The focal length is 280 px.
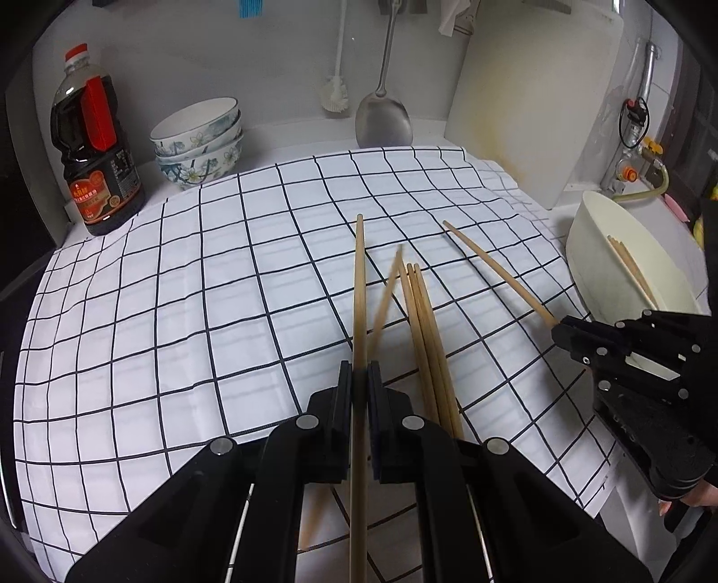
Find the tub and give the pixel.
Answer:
(597, 251)

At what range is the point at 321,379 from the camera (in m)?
0.170

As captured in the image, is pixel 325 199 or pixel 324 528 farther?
pixel 325 199

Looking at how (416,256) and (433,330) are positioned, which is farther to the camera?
(416,256)

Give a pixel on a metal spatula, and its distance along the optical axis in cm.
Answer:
(384, 119), 33.0 cm

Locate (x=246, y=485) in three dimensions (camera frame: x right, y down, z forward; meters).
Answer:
(-0.032, 0.053, 0.061)

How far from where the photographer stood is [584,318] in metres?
0.224

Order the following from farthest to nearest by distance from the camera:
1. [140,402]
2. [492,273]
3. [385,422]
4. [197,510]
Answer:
[492,273] > [140,402] > [385,422] > [197,510]

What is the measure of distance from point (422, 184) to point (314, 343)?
10.21 inches

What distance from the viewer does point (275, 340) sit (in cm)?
18.3

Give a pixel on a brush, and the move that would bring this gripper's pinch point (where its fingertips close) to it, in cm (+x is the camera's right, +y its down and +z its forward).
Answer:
(335, 97), offset (-3.6, -35.1, 21.3)

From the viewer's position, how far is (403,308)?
0.690 ft

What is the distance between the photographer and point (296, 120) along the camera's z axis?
0.364 metres

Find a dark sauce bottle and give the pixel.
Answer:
(97, 148)

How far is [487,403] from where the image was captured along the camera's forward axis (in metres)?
0.168

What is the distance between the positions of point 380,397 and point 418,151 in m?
0.365

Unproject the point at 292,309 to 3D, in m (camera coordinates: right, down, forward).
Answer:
(-0.049, 0.007, 0.201)

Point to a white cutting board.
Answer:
(534, 99)

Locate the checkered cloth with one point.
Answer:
[180, 292]

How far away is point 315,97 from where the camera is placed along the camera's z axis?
344 mm

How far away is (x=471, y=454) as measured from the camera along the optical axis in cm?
6.8

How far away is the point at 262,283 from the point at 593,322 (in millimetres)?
250

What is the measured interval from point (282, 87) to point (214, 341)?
14.66 inches
